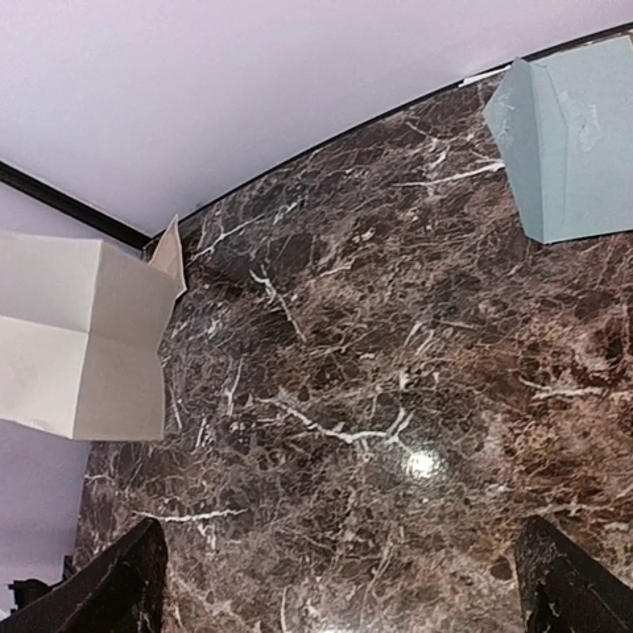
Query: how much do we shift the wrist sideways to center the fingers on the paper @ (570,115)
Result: 20.0 centimetres to the right
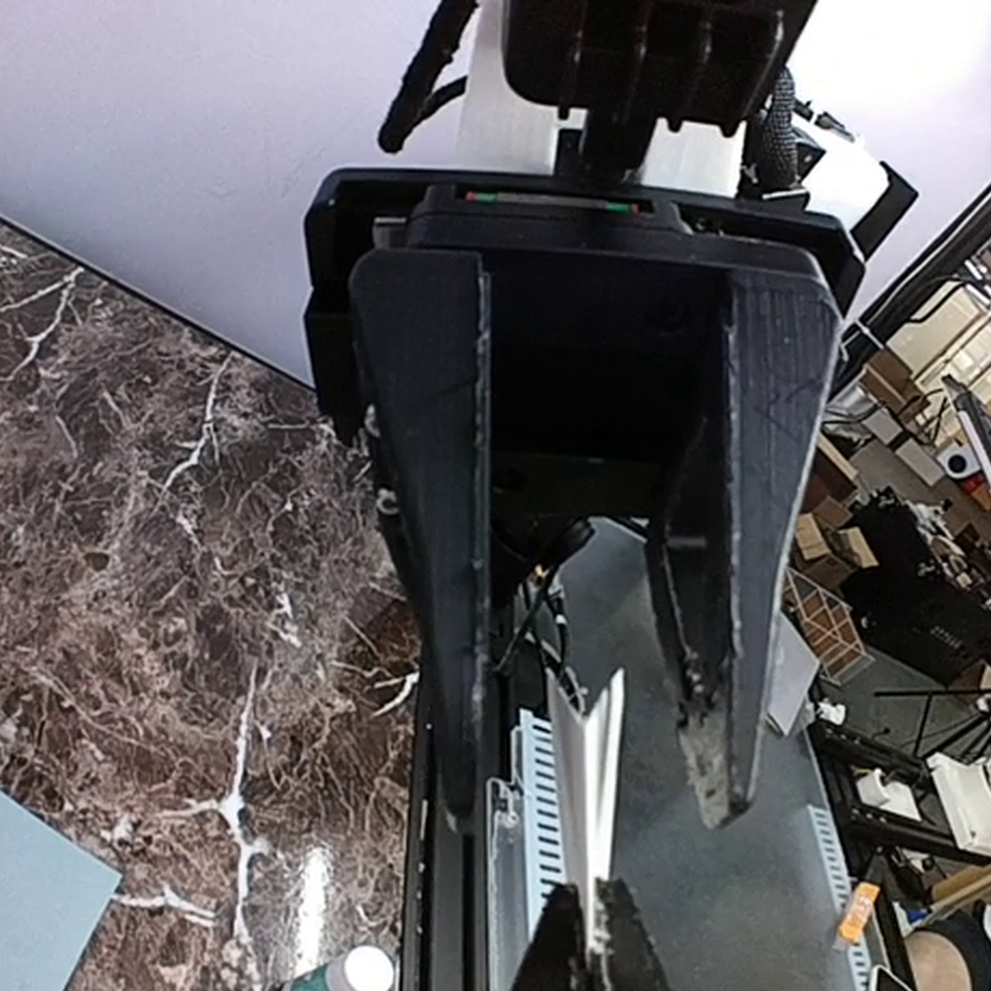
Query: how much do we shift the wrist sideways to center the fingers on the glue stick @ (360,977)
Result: 9.3 centimetres to the left
